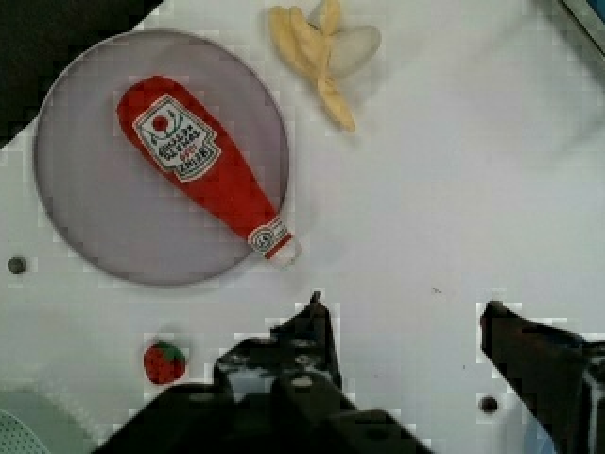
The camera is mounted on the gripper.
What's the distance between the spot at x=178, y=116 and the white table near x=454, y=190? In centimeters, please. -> ~27.7 cm
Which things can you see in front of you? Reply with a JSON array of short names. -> ["ketchup bottle", "round plate", "strawberry", "yellow peeled-banana-like object", "pale green container", "white table"]
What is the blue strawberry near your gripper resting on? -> The strawberry is red with a green top, not blue, and it rests on the white table.
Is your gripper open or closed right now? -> It is open.
